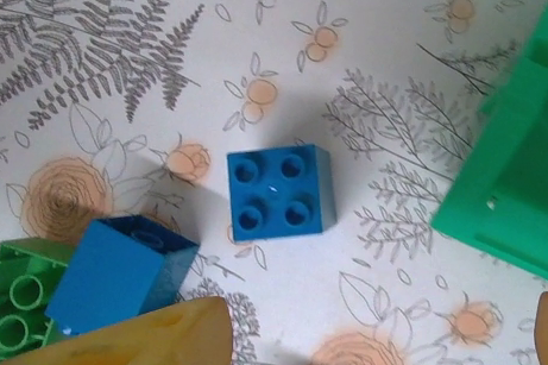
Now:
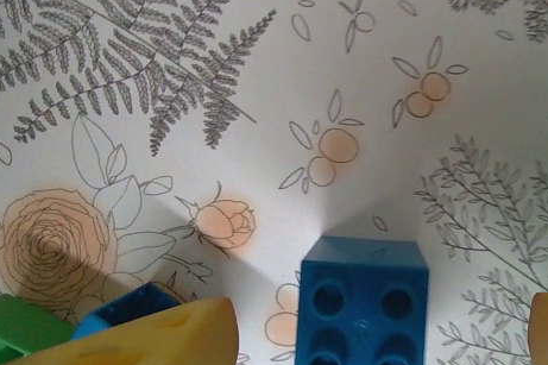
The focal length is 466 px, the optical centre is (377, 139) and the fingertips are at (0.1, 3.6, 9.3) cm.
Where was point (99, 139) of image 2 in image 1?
[89, 118]
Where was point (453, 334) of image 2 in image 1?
[366, 215]
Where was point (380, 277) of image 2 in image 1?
[279, 154]
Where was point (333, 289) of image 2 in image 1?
[248, 166]
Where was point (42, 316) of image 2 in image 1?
[64, 247]
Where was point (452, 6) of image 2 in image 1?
out of view
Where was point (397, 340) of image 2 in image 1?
[298, 195]
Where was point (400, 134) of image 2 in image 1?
[305, 76]
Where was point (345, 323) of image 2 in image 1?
[259, 188]
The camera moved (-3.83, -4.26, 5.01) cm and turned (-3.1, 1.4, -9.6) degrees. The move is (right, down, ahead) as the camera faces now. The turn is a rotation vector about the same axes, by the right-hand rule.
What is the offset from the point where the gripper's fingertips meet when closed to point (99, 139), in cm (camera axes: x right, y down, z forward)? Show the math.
Same point in image 1: (89, 118)
Lens distortion: small
Corrected for the turn = (89, 118) rotated by (3.1, -1.4, 9.6) degrees = (81, 42)
Disparity in y = 42 - 139 = -97 px
Pixels from centre = 42 - 139 = -97 px
Depth = (focal length * move down - pixels from centre * move ahead) / disparity = (466 * (-4.26) - (-97) * 5.01) / (-97) = (-1985.16 - (-485.97)) / (-97) = -1499.19 / (-97) = 15.5 cm
Right of the camera: about -9.4 cm
Down from the camera: about 0.0 cm
Offset = (right, down, depth) - fingertips = (-9.4, 0.0, 15.5) - (0.1, 3.6, 9.3) = (-9.5, -3.6, 6.2) cm
Is that point where the fingertips would close? no
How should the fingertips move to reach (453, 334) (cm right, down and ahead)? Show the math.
Same point in image 1: (366, 215)
Lens distortion: small
Corrected for the turn = (366, 215) rotated by (3.1, -1.4, 9.6) degrees = (344, 186)
Disparity in y = 186 - 334 = -148 px
Pixels from centre = 186 - 139 = 47 px
Depth = (focal length * move down - pixels from centre * move ahead) / disparity = (466 * (-4.26) - 47 * 5.01) / (-148) = (-1985.16 - 235.47) / (-148) = -2220.63 / (-148) = 15.0 cm
Right of the camera = (x - centre x) * depth / focal length = (453 - 377) * 15.0 / 466 = 2.4 cm
Down from the camera = (y - centre y) * depth / focal length = (334 - 139) * 15.0 / 466 = 6.3 cm
Offset = (right, down, depth) - fingertips = (2.4, 6.3, 15.0) - (0.1, 3.6, 9.3) = (2.3, 2.7, 5.7) cm
Is that point where the fingertips would close? no
